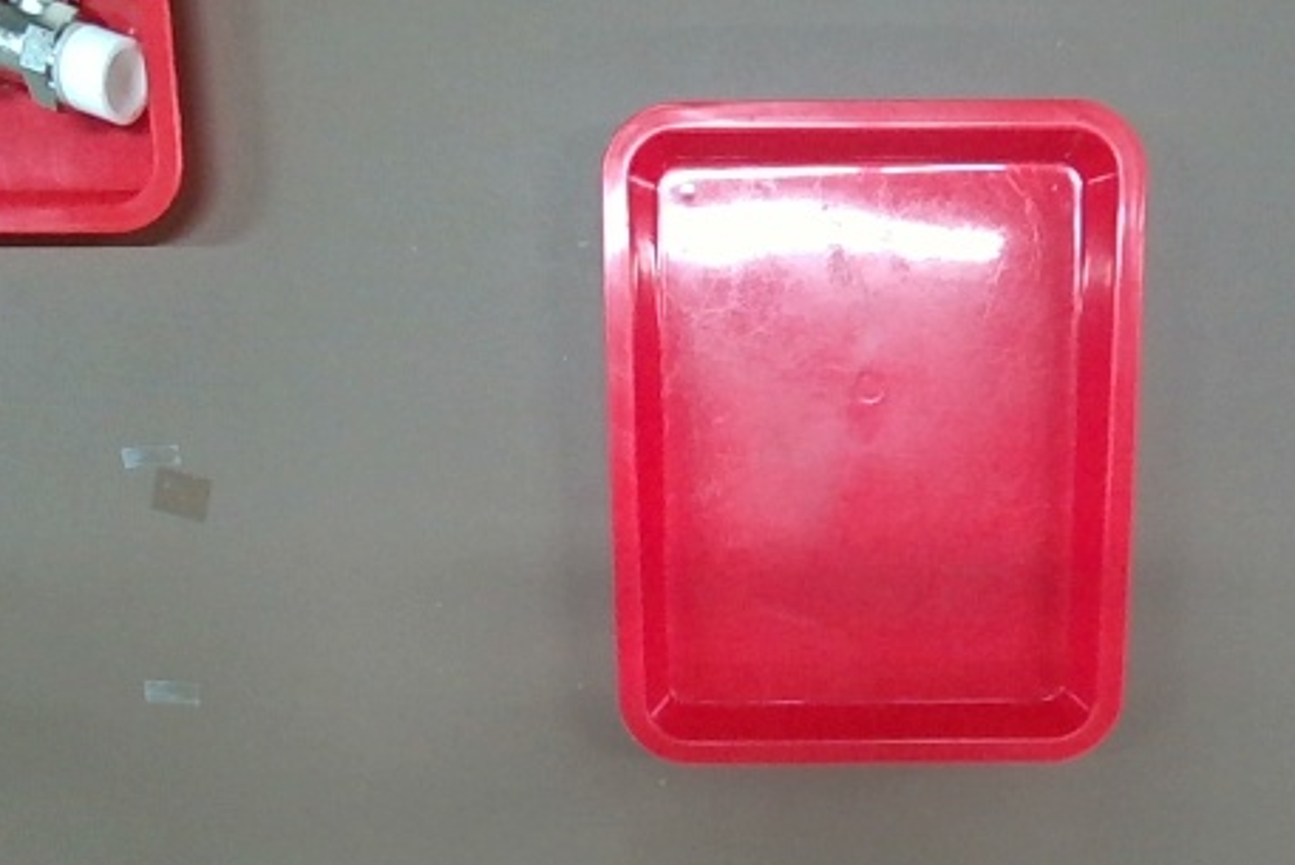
range to the red tray - 552 millimeters
the red tray width (real) - 262 millimeters
